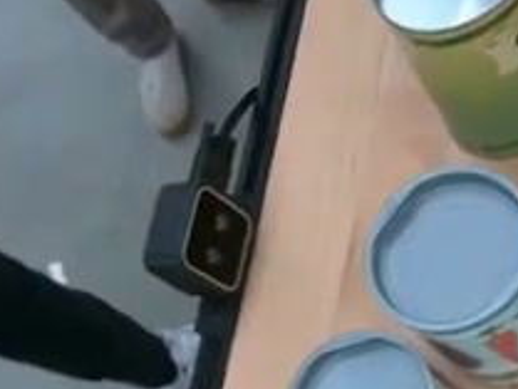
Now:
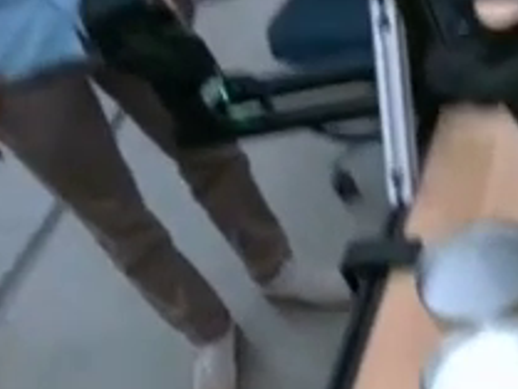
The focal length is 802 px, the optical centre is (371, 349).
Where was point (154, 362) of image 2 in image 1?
[97, 83]
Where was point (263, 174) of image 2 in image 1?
out of view
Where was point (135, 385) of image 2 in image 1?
[80, 110]
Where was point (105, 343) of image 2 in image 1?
[39, 67]
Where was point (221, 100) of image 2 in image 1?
out of view
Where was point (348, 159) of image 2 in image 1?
out of view
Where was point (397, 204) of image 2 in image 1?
out of view
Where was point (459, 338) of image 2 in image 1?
out of view
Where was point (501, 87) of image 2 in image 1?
out of view
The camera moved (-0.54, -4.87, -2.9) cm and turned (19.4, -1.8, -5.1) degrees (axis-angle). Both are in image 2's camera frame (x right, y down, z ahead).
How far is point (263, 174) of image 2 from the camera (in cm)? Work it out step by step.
Match in image 1: out of view, so can't triangulate
Estimated depth ~ 218.9 cm
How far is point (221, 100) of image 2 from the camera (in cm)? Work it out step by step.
Match in image 1: out of view, so can't triangulate
Estimated depth ~ 76.8 cm
